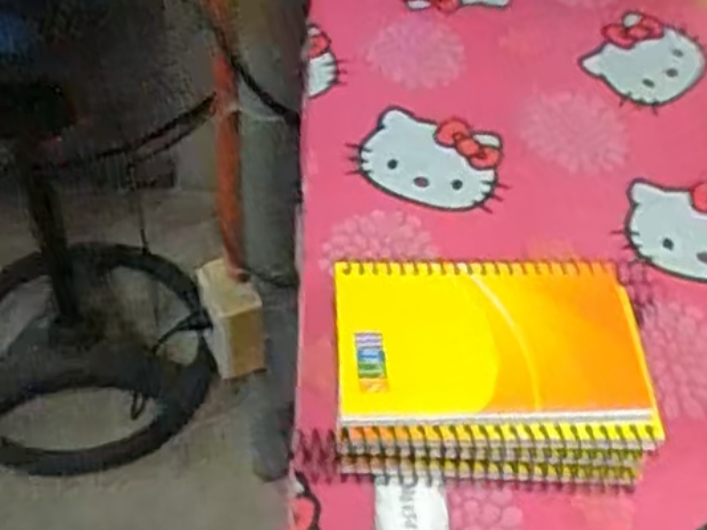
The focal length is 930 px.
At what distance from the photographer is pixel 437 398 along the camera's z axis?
0.391m

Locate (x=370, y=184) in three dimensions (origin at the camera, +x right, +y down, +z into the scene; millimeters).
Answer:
(10, -45, 528)

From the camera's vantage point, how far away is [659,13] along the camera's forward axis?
630 millimetres

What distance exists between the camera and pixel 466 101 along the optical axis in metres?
0.577

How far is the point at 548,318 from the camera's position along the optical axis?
42.1cm

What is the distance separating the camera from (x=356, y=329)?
41.3 cm

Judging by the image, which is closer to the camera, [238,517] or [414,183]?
[414,183]

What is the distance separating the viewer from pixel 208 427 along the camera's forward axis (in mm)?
1339

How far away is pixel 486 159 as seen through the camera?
0.542 m

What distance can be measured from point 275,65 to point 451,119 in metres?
0.331

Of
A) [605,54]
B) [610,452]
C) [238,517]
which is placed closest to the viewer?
[610,452]

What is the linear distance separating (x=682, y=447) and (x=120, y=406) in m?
1.067

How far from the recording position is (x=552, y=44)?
2.003ft

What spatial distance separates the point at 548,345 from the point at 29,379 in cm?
120.6

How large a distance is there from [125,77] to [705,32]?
1.881 feet

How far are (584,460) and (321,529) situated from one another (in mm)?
115

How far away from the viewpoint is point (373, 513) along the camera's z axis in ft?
1.321

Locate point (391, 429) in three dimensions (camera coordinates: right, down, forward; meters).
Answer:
(0.016, 0.069, 0.390)

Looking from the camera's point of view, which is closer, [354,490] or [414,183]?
[354,490]

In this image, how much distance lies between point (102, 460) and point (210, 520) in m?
0.192

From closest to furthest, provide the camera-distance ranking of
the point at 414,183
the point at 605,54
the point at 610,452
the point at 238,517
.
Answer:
the point at 610,452 → the point at 414,183 → the point at 605,54 → the point at 238,517

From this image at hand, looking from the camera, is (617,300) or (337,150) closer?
(617,300)

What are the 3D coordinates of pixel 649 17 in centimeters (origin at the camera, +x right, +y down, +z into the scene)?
(19.7, -16.5, 62.6)
